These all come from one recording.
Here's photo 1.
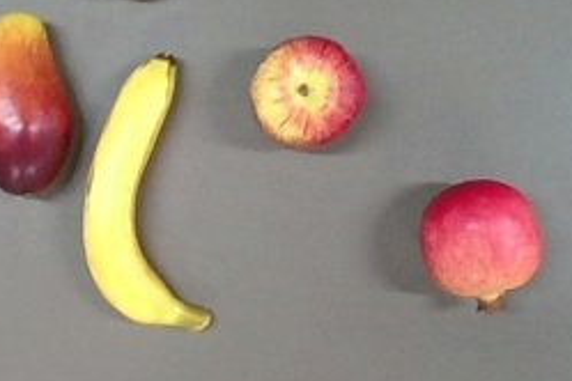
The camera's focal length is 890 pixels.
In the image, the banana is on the left.
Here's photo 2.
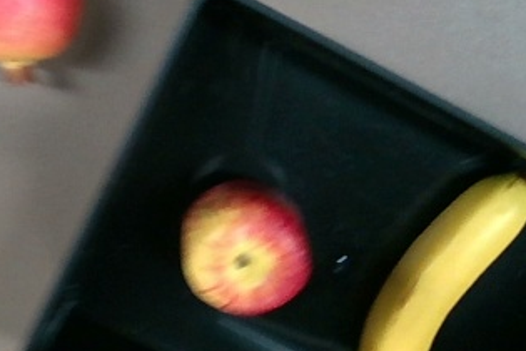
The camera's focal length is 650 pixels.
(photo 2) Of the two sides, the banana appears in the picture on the right.
